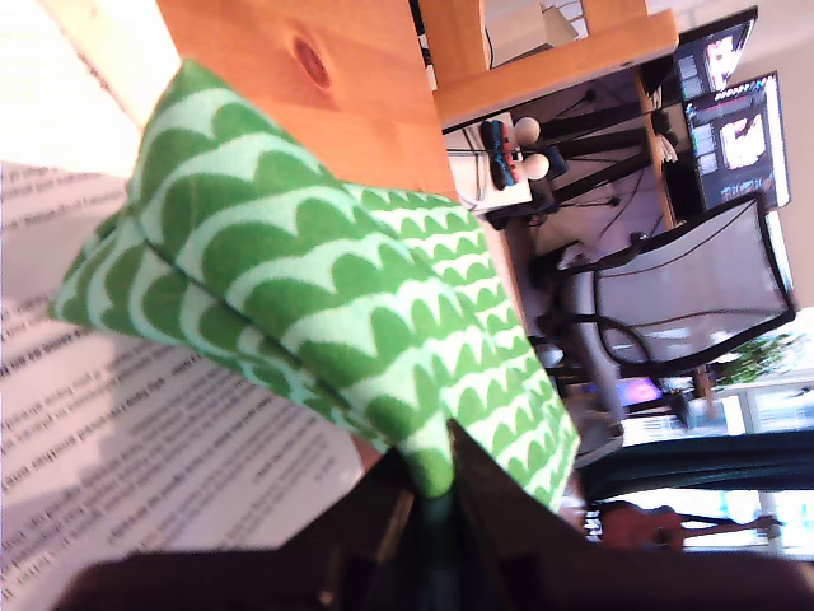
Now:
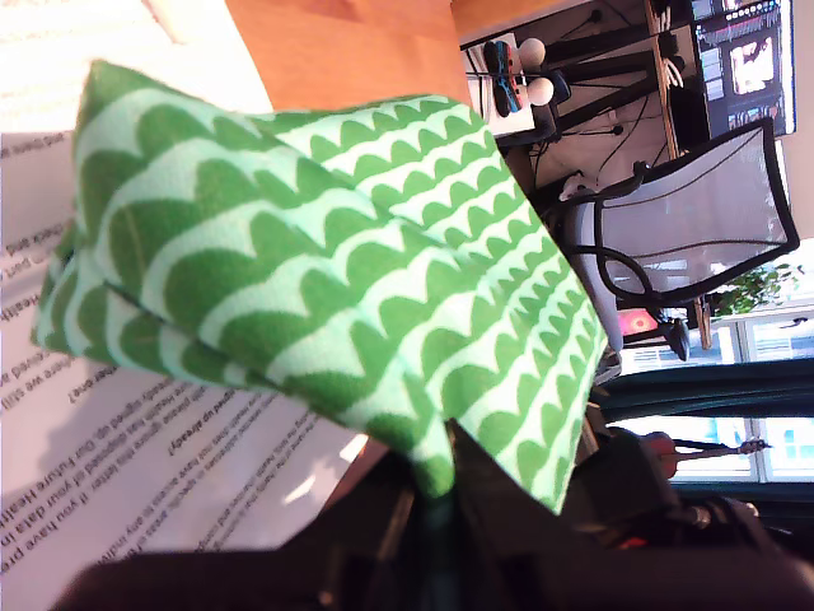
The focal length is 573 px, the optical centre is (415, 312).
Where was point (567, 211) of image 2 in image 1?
[566, 280]
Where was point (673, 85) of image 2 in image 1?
[668, 159]
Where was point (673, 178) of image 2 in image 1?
[670, 249]
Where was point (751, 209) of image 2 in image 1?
[748, 279]
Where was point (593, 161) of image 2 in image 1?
[591, 231]
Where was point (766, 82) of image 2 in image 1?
[758, 155]
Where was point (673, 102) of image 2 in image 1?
[668, 175]
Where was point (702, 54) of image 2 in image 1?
[694, 130]
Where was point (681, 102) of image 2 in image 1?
[675, 175]
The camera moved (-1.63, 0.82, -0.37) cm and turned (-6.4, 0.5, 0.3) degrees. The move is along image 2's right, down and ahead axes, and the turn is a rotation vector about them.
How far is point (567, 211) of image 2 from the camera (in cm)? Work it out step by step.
In image 1: (566, 280)
Lens distortion: small
Without the rotation = (566, 280) rotated by (6.4, -0.5, -0.3) degrees = (562, 214)
Shift in x = 562 - 567 = -5 px, too small to triangulate
Depth by eye ≈ 163.2 cm
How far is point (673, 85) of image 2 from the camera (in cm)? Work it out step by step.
In image 1: (668, 159)
Lens distortion: small
Without the rotation = (668, 159) rotated by (6.4, -0.5, -0.3) degrees = (670, 87)
Shift in x = 670 - 673 = -3 px, too small to triangulate
Depth by eye ≈ 263.3 cm
